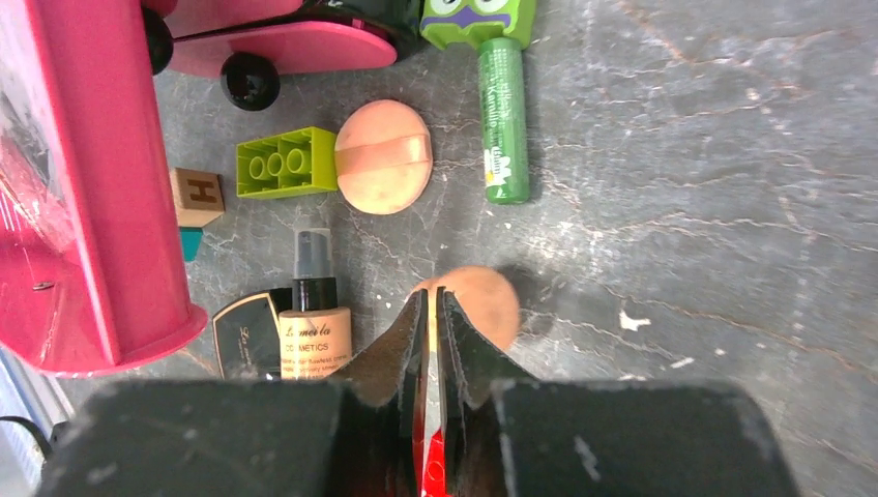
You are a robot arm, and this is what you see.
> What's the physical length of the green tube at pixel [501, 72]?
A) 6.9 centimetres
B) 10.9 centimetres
A) 6.9 centimetres
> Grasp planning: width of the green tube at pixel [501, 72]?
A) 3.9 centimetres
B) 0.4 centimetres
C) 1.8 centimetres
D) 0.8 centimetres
C) 1.8 centimetres
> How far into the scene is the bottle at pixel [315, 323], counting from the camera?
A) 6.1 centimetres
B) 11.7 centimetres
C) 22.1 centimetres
C) 22.1 centimetres
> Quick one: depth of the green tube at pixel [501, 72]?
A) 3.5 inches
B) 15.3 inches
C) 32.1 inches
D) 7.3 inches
D) 7.3 inches
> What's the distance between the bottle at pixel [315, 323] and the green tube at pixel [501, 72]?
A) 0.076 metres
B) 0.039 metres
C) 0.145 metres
C) 0.145 metres
